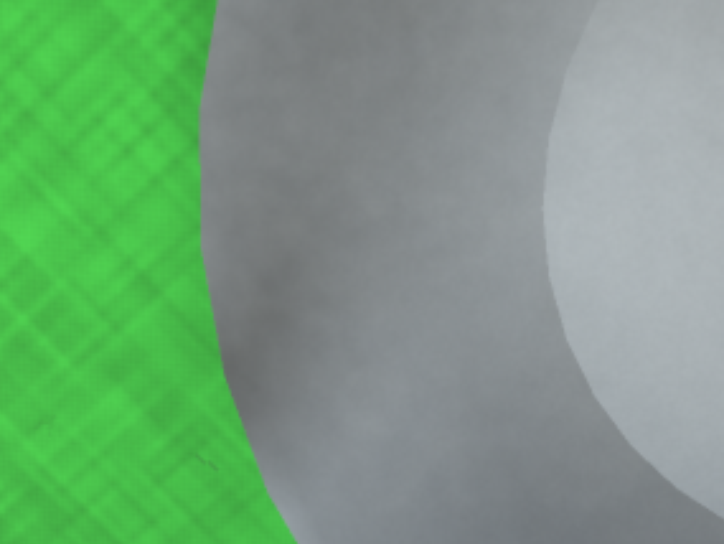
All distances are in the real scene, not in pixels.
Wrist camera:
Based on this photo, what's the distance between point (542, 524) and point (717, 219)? ~0.040m
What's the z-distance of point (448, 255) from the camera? ~0.133m
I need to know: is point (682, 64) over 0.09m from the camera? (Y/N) Y
